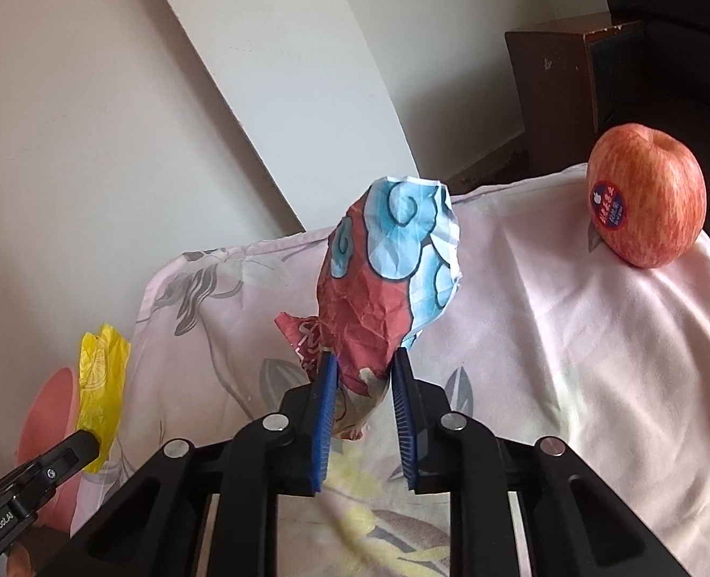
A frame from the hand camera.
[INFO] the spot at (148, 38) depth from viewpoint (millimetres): 384
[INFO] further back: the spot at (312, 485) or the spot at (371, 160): spot at (371, 160)
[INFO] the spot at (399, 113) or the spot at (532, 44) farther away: spot at (399, 113)
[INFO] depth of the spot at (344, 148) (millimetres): 575
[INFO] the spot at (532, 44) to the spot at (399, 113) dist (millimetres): 461
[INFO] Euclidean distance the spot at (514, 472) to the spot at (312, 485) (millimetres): 49
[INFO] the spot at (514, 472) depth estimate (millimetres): 65
